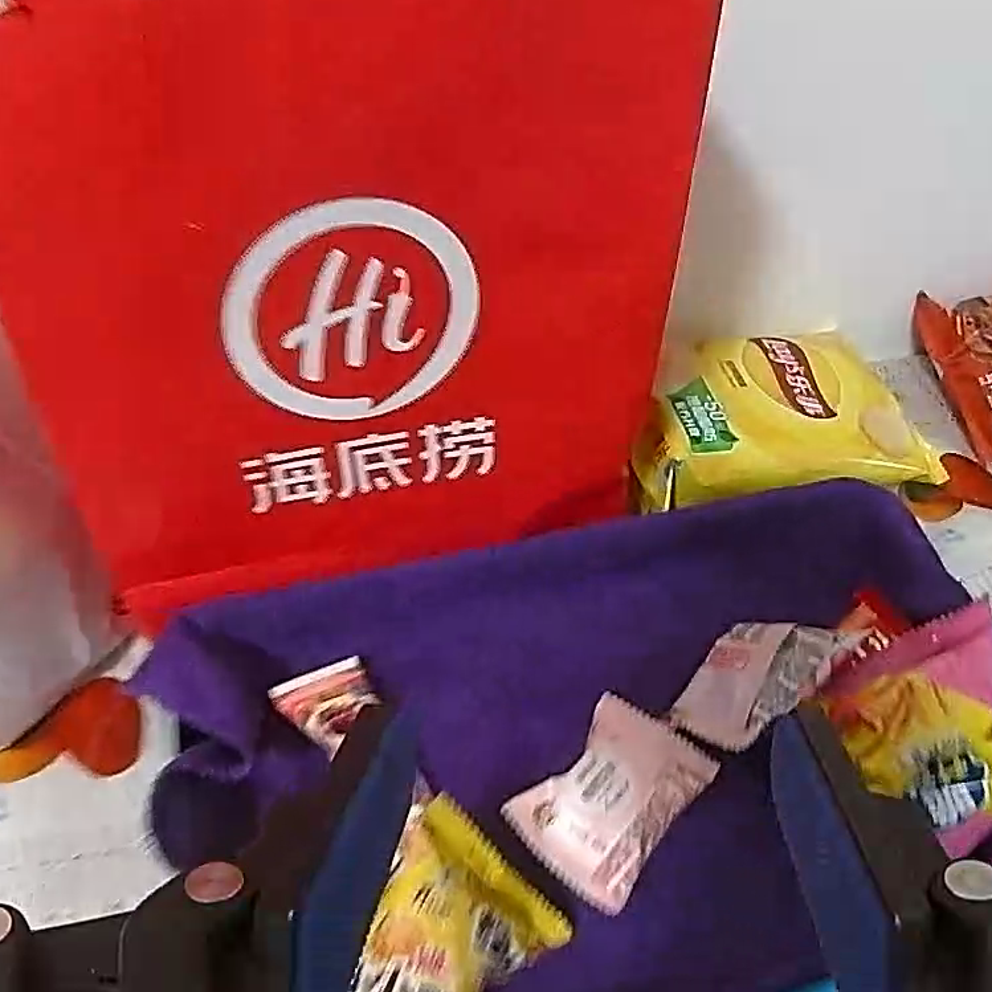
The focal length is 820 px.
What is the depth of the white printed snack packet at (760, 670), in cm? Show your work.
True size ≈ 6.0 cm
Endpoints: (702, 739), (800, 625)
Size in pixels = sqrt((800 - 702)^2 + (739 - 625)^2) = 150 px
Depth = focal length * true size / size in pixels = 820 * 6.0 / 150 = 32.8 cm
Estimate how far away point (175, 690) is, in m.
0.272
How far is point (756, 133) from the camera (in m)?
0.376
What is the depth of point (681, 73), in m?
0.224
